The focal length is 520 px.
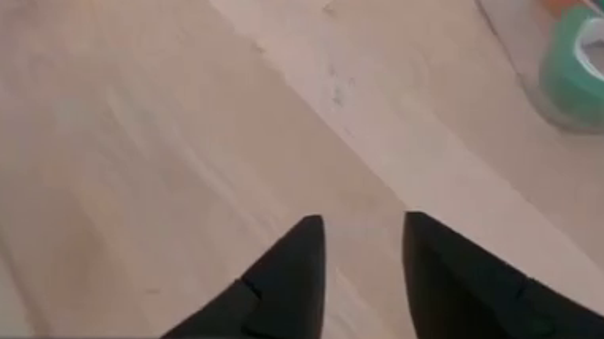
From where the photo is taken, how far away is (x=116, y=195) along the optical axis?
302mm

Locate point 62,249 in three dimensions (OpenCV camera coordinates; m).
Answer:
(-0.136, 0.045, 0.296)

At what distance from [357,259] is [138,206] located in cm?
12.8

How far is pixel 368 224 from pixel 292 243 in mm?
185

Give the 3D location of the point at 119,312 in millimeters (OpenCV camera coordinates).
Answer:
(-97, 76, 278)

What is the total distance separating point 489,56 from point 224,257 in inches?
7.36

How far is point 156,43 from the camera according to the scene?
1.098ft

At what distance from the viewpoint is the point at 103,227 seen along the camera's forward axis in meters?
0.296

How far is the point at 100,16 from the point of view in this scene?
35.1 cm

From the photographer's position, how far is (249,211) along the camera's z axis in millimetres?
284

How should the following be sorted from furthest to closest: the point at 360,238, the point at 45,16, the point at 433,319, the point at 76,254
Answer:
the point at 45,16 → the point at 76,254 → the point at 360,238 → the point at 433,319

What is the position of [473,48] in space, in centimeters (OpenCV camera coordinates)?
(10.0, -7.1, 29.4)

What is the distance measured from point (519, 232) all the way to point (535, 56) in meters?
0.103

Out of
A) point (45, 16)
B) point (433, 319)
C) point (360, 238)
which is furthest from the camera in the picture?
point (45, 16)

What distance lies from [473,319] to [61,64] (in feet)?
1.119

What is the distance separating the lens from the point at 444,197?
26.8cm

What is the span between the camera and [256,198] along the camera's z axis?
0.286 meters

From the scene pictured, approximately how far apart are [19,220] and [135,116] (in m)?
0.091

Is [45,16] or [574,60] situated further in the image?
[45,16]

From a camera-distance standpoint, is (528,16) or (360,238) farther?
(528,16)

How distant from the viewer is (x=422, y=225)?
99 millimetres

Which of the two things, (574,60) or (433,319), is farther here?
(574,60)

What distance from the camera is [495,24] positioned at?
0.973 ft
